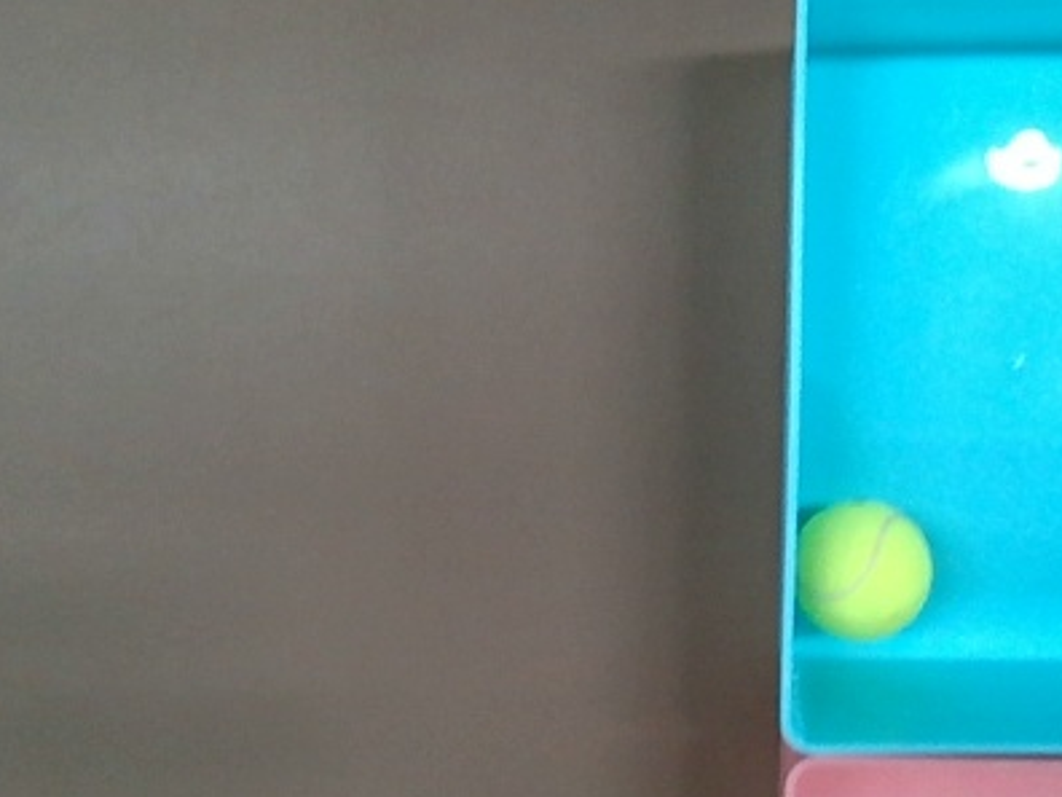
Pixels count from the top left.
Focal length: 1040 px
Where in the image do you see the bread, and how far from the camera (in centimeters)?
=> not found
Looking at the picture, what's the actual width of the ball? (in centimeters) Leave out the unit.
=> 6.3
